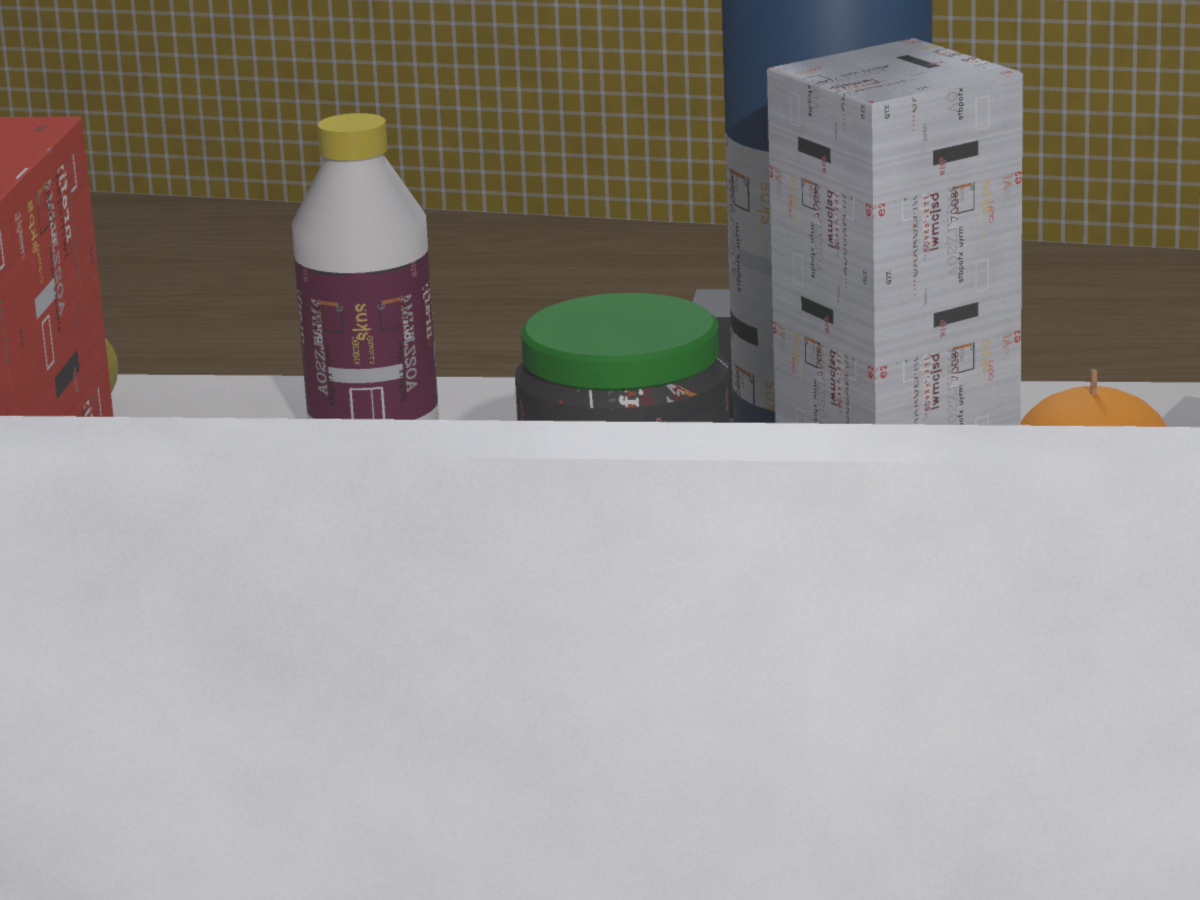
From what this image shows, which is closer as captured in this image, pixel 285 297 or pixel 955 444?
pixel 955 444

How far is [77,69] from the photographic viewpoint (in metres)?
4.74

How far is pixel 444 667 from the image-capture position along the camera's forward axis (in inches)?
25.17

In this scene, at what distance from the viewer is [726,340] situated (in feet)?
4.75

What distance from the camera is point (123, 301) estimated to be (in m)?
4.32

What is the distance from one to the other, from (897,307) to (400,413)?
0.30 m

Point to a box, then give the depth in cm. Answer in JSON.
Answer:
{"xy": [896, 237], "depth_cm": 120.7}

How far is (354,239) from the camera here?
1.40 metres

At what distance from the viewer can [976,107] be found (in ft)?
3.97

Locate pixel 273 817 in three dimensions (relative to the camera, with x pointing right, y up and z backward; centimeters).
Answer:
(-6.8, -7.6, -65.8)

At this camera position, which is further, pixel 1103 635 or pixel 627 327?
pixel 627 327

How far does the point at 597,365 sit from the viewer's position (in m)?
1.25

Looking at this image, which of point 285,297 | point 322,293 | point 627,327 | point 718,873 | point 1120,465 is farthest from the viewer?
point 285,297

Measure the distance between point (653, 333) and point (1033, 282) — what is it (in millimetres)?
3016

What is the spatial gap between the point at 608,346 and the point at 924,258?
13.1 cm

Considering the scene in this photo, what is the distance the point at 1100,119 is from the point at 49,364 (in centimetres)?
328.0

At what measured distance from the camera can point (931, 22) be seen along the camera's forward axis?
1321 mm

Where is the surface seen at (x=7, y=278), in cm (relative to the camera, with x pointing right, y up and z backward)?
(-20.8, 6.0, -111.8)
